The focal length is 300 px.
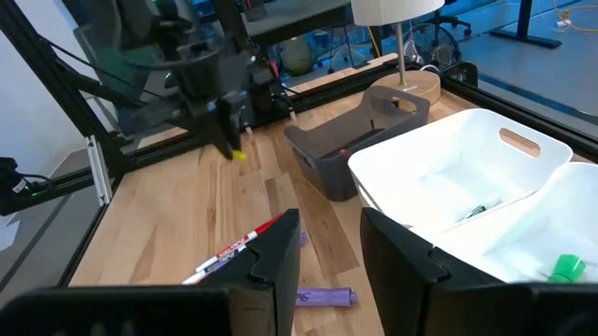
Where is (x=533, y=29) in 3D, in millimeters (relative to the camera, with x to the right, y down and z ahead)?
(2152, -1315, 2840)

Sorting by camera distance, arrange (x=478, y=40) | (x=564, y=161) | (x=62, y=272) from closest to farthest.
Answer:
1. (x=564, y=161)
2. (x=62, y=272)
3. (x=478, y=40)

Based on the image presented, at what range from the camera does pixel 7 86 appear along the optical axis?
2.595 m

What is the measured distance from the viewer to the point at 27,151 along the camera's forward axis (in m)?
2.687

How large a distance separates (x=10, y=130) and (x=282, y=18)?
295.7 cm

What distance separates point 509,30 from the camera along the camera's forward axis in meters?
2.948

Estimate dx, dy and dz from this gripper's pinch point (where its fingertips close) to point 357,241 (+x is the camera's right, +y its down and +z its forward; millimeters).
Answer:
(53, 70, 260)

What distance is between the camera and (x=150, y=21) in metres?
0.283

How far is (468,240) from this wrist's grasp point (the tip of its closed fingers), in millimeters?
240

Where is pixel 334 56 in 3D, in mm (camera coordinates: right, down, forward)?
(345, -1288, 3484)

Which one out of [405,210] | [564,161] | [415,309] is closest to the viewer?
[415,309]

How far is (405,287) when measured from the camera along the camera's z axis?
0.069 m

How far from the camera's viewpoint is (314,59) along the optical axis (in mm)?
3503

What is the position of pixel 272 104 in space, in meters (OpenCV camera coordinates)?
(-0.075, -0.149, 0.704)

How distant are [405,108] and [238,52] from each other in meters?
0.301

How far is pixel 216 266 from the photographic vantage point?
395mm

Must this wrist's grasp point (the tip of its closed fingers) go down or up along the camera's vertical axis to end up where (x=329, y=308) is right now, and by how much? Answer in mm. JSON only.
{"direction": "down", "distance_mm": 124}

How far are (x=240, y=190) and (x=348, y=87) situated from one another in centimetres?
37.9

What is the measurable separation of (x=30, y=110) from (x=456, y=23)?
4365mm

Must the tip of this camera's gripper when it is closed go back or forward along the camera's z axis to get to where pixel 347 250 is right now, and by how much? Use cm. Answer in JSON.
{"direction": "forward", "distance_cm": 25.4}

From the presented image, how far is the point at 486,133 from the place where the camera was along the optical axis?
1.258 ft

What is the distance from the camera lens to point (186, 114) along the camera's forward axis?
358 millimetres

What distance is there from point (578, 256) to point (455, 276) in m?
0.325

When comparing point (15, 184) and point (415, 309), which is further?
point (15, 184)

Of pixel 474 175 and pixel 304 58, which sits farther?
pixel 304 58

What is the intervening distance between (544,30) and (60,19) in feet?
14.052

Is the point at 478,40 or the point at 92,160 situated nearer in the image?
the point at 92,160
